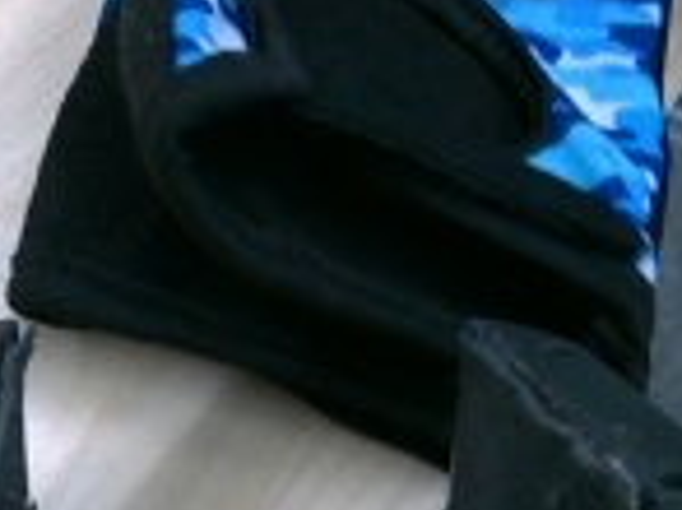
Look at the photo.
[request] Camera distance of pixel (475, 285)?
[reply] 0.130 m
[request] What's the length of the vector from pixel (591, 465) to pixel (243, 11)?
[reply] 0.076 m
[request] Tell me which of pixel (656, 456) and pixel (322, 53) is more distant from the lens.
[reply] pixel (322, 53)
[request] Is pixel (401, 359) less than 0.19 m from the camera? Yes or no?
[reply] yes
